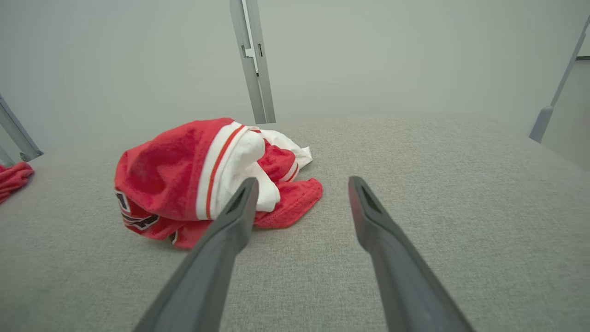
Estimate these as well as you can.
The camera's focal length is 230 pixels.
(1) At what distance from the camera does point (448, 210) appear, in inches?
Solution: Looks like 9.3 in.
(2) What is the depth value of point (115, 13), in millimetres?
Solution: It's about 663 mm away.
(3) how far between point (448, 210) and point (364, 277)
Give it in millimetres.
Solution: The distance is about 122 mm.
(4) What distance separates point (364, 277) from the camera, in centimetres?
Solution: The depth is 19.1 cm.
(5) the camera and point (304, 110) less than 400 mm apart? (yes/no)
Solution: no
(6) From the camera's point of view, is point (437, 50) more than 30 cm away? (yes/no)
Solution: yes
